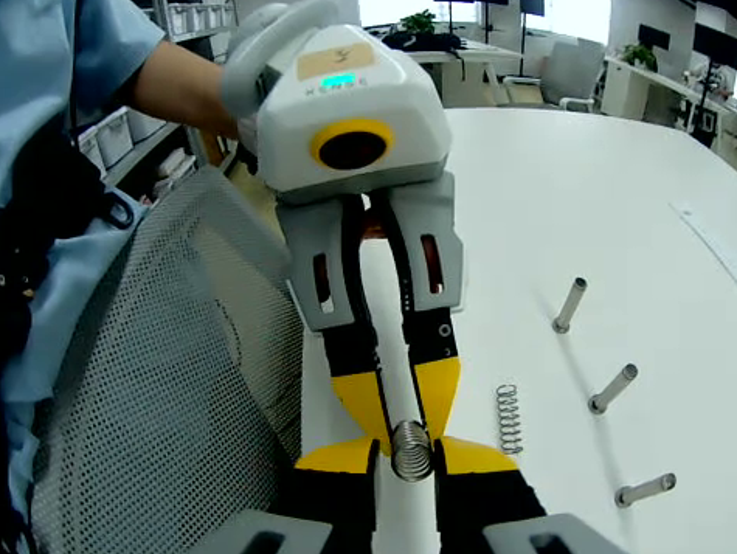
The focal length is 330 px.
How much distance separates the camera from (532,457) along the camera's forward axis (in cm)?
18.6

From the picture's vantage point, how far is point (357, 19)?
10.639 feet

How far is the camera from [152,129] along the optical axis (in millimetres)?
1444

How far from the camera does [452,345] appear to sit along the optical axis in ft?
0.452

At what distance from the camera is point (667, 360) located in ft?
0.671

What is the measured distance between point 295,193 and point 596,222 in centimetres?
39.8

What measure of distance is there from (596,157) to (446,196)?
1.843ft

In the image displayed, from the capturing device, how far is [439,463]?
91 millimetres

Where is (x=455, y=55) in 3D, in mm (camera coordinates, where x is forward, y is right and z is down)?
(1694, 506, -1431)

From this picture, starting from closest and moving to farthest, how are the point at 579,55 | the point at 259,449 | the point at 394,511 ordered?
the point at 394,511 < the point at 259,449 < the point at 579,55

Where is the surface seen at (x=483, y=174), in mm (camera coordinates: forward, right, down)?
(460, 172, -158)

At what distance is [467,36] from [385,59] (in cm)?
468.0

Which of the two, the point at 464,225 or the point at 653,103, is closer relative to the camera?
the point at 464,225

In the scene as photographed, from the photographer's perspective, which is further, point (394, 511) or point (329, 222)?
point (394, 511)

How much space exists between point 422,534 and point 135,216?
0.311m

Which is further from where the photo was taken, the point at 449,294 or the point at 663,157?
the point at 663,157

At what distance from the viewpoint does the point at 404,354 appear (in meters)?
0.267

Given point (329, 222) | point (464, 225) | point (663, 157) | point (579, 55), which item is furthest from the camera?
point (579, 55)

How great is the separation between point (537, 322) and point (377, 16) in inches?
177.06

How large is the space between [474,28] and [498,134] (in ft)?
13.678

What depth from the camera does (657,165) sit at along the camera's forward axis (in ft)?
1.531

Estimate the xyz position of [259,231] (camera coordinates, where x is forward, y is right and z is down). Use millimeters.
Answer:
(327, -114, -47)

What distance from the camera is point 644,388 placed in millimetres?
195
